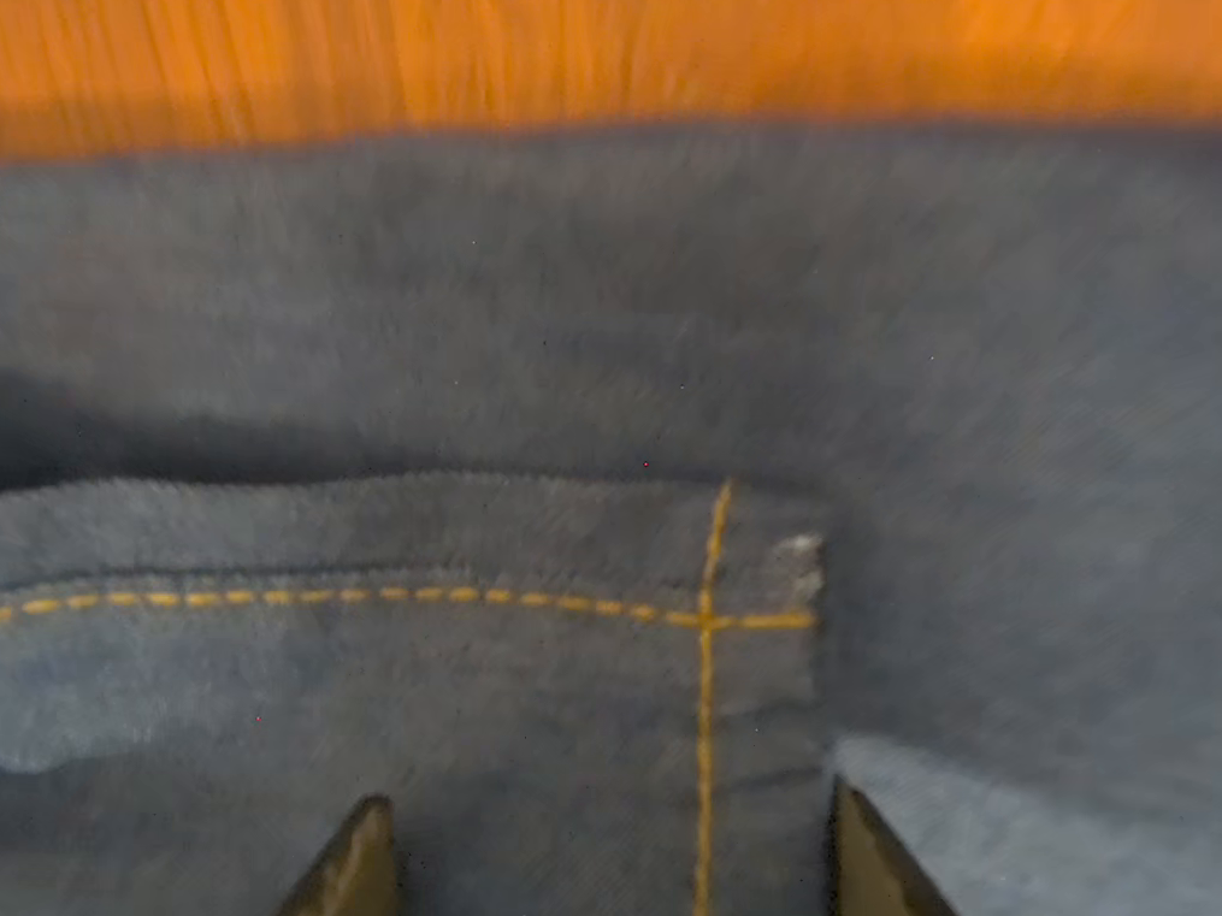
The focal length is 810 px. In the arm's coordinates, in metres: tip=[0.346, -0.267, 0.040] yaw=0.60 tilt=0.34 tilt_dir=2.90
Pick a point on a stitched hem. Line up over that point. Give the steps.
Stitched hem: pixel (704, 619)
Spot straight below the gripper: (643, 715)
Error right in the image ≈ 0.010 m
Error up in the image ≈ 0.021 m
Image right, in the arm's axes = (cos(yaw), sin(yaw)) = (cos(0.60), sin(0.60)) = (0.825, 0.565)
Image up, in the arm's axes = (-sin(yaw), cos(yaw)) = (-0.565, 0.825)
Move = error right × image right + error up × image up = 0.010 × (0.825, 0.565) + 0.021 × (-0.565, 0.825) = (-0.004, 0.023) m
Goal = tip + move = (0.346, -0.267) + (-0.004, 0.023) = (0.342, -0.244) m
Length of the move = √((-0.004)² + 0.023²) = 0.023 m
Lined up before the move (within 0.02 m)? 0.023 ≥ 0.02, so no
